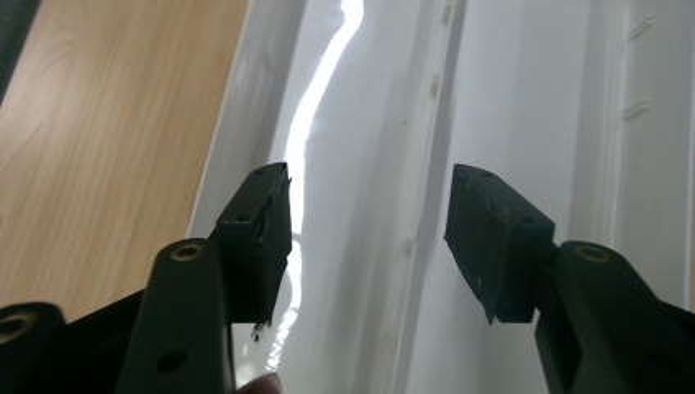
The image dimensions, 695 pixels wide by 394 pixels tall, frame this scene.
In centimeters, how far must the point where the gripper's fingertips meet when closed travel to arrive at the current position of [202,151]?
22.5

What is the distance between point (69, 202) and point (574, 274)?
1.191ft

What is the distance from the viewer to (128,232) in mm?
289

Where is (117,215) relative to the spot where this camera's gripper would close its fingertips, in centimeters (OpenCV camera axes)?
(-19.5, 2.0, 18.5)

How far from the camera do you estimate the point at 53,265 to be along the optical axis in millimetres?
292

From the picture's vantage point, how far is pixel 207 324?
0.056m

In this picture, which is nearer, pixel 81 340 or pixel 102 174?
pixel 81 340

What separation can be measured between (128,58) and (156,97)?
51 millimetres

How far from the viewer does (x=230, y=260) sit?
7.8 centimetres

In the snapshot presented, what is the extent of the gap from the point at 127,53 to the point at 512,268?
1.203 ft

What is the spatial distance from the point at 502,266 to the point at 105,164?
1.086 feet

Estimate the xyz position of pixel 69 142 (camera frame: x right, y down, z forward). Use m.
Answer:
(-0.244, -0.048, 0.309)

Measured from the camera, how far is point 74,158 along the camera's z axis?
30.6cm

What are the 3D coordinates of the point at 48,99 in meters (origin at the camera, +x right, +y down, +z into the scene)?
(-0.271, -0.089, 0.320)

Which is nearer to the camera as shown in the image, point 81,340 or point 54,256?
point 81,340

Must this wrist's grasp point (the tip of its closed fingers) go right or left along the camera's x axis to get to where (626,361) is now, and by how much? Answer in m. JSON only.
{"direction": "right", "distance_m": 0.034}

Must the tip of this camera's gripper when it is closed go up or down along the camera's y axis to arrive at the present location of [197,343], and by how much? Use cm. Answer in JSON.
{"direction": "down", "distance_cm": 2.6}

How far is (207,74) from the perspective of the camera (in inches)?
11.98

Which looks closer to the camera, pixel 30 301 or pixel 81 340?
pixel 81 340

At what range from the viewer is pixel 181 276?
0.218ft

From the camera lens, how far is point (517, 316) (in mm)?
82

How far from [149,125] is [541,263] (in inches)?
12.55

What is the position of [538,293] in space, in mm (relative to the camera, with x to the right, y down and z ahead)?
(42, 21, 78)

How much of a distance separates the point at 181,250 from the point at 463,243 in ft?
0.235

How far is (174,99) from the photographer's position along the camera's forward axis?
0.998ft
